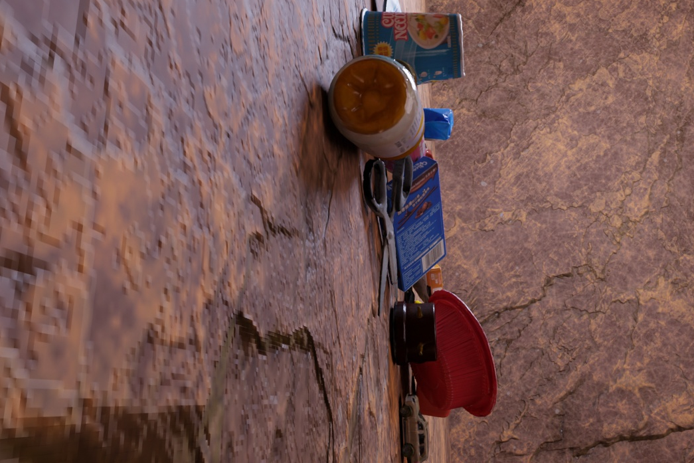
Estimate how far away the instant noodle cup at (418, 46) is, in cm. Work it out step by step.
Edges: (362, 47), (463, 47)
Real size ≈ 11.5 cm
Size in pixels = 463 − 362 = 101 px
Focal length ≈ 610 px
Depth = focal length × real size / size in pixels = 610 × 11.5 / 101 = 69.5 cm
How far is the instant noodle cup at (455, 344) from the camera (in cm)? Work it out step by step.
Edges: (446, 290), (446, 417)
Real size ≈ 18.7 cm
Size in pixels = 417 − 290 = 127 px
Depth = focal length × real size / size in pixels = 610 × 18.7 / 127 = 89.8 cm
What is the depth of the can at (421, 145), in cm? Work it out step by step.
Edges: (405, 61), (392, 172)
Real size ≈ 12.6 cm
Size in pixels = √((405 − 392)² + (172 − 61)²) = 112 px
Depth = focal length × real size / size in pixels = 610 × 12.6 / 112 = 68.6 cm
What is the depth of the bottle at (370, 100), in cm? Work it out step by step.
Edges: (383, 55), (383, 159)
Real size ≈ 9.0 cm
Size in pixels = 159 − 55 = 104 px
Depth = focal length × real size / size in pixels = 610 × 9.0 / 104 = 52.8 cm
